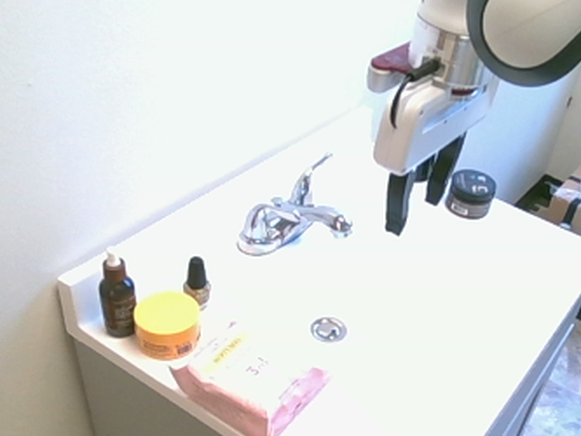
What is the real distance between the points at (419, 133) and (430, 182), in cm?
16.5
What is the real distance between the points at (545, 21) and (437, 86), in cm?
16.3
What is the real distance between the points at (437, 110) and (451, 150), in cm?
11.5
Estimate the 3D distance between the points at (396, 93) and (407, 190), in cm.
12.4
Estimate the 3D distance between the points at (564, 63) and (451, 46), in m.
0.143
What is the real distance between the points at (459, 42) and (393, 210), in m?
0.189
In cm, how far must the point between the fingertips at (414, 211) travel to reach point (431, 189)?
4.2
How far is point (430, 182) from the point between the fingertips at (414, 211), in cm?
4.5
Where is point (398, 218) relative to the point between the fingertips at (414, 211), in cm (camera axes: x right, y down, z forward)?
-2.0, 1.4, -4.7
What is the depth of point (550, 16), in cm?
49.7
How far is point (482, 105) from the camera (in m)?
0.759
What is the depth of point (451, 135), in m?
0.723
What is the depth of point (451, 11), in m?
0.615
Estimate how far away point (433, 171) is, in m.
0.806
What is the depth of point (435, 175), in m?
0.807
